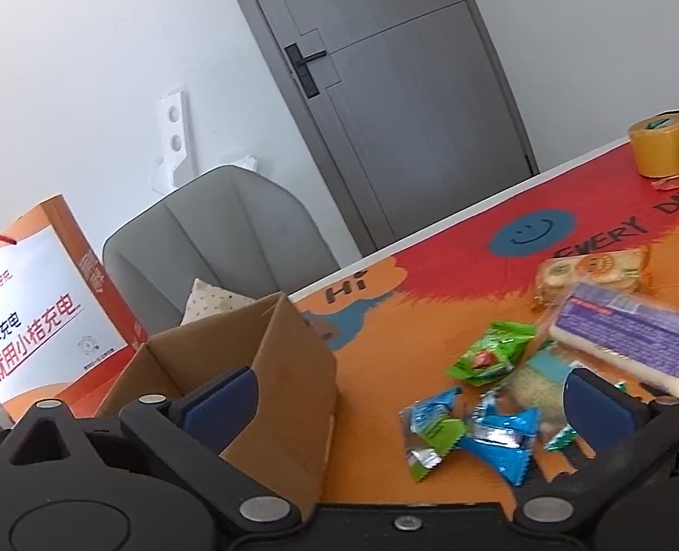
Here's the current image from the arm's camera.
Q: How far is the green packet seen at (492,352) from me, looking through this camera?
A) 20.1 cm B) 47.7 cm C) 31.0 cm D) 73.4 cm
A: C) 31.0 cm
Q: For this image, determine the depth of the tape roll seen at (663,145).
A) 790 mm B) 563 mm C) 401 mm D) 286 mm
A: C) 401 mm
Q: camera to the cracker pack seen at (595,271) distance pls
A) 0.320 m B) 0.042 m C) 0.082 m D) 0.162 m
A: A) 0.320 m
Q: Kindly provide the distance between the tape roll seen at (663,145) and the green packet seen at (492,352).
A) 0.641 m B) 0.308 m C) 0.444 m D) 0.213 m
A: B) 0.308 m
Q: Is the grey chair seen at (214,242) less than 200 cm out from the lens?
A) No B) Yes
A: B) Yes
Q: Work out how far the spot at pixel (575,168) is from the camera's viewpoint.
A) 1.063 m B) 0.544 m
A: B) 0.544 m
